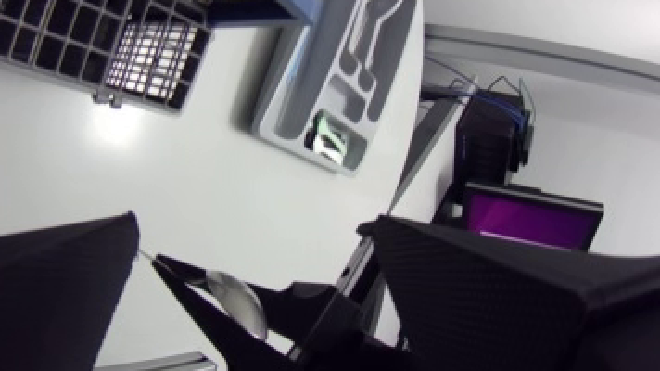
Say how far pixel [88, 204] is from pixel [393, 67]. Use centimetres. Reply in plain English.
As the crow flies, pixel [88, 204] to pixel [393, 67] is 54.2 cm.

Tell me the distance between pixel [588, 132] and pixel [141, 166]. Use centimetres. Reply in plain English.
From pixel [588, 132] to pixel [141, 166] it is 212.3 cm.

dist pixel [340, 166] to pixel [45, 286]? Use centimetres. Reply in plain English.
Pixel [340, 166] and pixel [45, 286] are 60.1 cm apart.

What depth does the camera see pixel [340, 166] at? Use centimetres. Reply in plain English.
The picture puts pixel [340, 166] at a depth of 65.8 cm.

